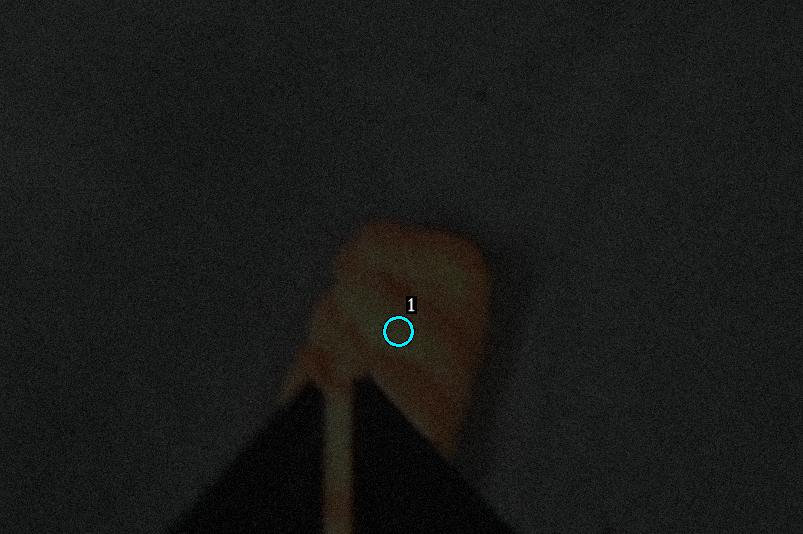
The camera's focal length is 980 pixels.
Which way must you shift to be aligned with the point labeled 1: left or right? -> right
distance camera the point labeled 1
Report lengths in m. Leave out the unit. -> 0.318
